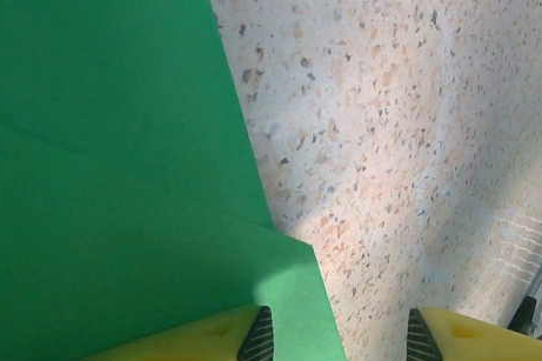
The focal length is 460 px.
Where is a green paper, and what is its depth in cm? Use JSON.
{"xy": [91, 51], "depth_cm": 5.7}
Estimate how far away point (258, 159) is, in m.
0.088
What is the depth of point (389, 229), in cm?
14.6
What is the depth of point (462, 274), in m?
0.233
